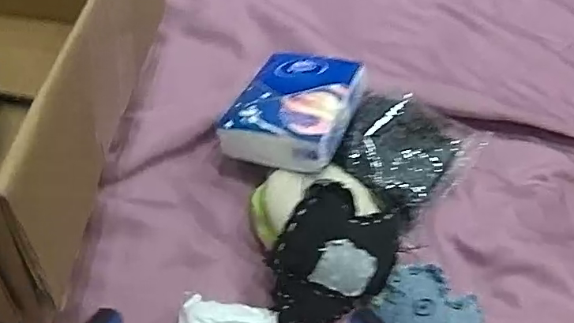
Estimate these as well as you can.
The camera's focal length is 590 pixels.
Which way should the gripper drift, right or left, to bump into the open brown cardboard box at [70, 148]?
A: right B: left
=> B: left
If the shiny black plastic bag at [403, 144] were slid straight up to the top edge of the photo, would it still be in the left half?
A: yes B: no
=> B: no
